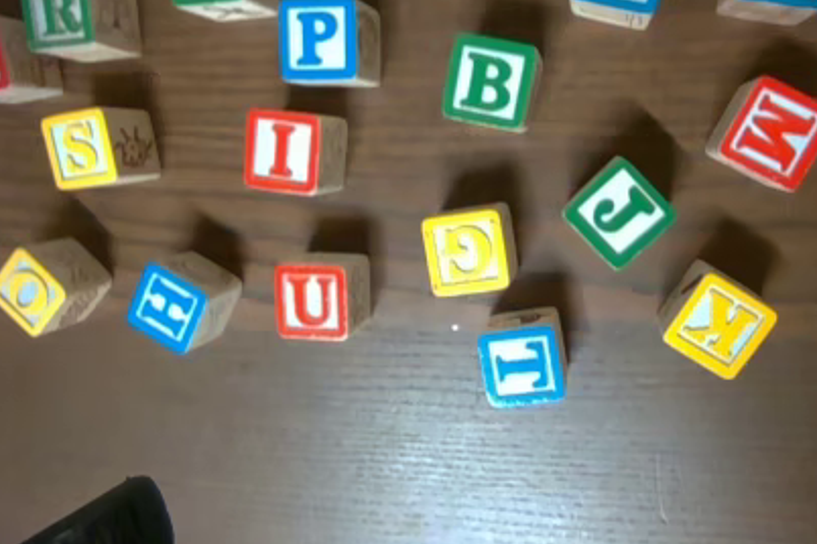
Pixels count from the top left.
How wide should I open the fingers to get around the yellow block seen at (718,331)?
1.2 inches.

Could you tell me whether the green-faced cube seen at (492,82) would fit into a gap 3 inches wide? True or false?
True.

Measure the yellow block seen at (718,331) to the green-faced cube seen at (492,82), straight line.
4.8 inches.

